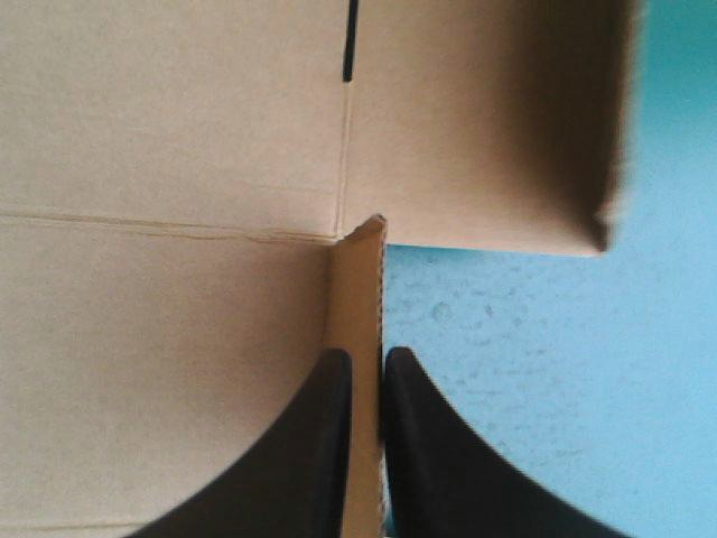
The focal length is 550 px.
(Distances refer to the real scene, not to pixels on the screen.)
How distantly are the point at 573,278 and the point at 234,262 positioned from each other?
0.162 metres

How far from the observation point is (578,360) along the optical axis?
270 millimetres

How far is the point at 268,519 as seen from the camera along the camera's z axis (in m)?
0.062

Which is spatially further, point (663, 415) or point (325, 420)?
point (663, 415)

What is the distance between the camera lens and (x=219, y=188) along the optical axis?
0.212 m

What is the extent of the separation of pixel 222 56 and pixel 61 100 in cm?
5.9

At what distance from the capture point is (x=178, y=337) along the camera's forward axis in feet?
0.672

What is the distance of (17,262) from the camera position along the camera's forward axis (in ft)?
0.616

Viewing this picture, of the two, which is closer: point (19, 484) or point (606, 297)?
point (19, 484)

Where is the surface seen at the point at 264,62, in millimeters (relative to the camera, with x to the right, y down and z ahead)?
(-36, -71, 217)

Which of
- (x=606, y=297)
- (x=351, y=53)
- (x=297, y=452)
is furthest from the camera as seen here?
(x=606, y=297)

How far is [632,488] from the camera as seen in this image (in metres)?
0.278

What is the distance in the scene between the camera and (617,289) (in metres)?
0.278

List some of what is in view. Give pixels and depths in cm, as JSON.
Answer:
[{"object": "box", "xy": [168, 112], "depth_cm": 20.7}]

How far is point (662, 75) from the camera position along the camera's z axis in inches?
11.23

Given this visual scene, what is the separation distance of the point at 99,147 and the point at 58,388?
84 mm

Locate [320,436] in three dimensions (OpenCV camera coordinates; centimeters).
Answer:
(-0.5, 2.9, 8.4)

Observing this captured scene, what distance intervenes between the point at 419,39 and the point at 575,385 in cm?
17.7
